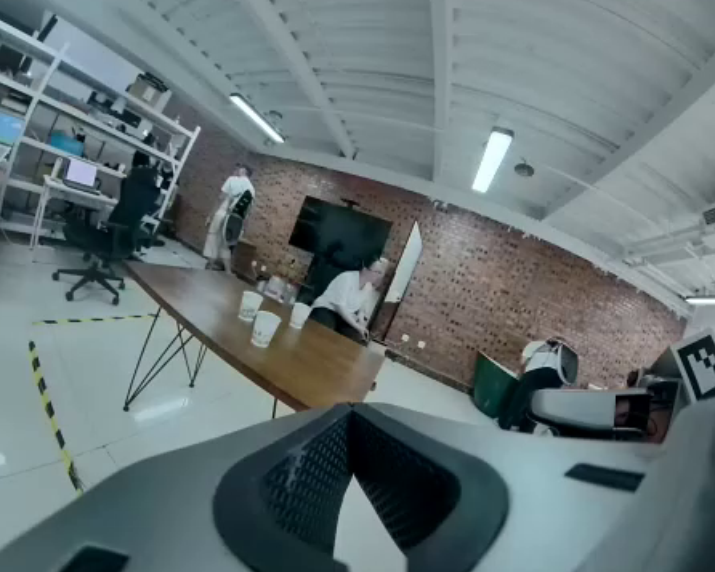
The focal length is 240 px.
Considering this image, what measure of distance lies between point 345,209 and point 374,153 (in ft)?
5.11

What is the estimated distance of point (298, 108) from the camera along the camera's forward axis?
8.659 ft

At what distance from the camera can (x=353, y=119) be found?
2913mm

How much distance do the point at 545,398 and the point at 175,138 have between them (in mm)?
4147

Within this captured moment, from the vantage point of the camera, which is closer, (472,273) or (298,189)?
(472,273)

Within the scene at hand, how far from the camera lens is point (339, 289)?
2196 mm

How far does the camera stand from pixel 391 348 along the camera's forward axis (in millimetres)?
3435

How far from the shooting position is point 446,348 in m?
3.27

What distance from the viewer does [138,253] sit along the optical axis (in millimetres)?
2384

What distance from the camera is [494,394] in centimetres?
259.2

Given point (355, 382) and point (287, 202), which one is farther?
point (287, 202)

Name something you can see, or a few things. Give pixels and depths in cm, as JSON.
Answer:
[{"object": "cups", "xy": [266, 327], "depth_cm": 65.3}]

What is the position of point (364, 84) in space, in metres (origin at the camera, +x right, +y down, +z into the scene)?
(0.087, -2.166, 2.125)

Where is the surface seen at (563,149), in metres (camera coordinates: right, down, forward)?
(2.086, -1.353, 1.802)

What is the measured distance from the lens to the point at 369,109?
101.02 inches

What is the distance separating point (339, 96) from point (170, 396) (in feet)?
11.01

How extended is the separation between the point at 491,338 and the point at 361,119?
138.41 inches

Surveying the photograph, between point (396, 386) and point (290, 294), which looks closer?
point (396, 386)
